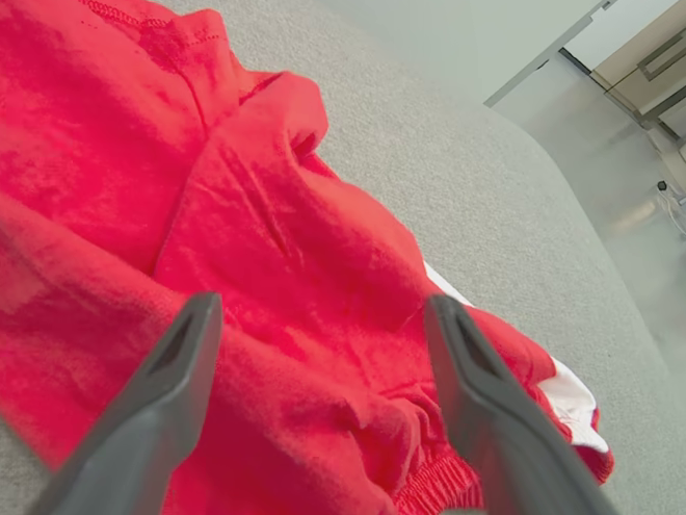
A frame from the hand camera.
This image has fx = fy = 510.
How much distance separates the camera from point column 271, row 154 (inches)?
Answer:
6.1 in
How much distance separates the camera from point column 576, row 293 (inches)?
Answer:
17.0 in
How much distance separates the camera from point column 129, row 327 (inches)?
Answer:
5.1 in
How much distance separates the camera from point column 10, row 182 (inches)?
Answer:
5.3 in
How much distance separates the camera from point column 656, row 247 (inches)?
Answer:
93.1 in
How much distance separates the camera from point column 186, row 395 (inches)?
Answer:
3.1 in
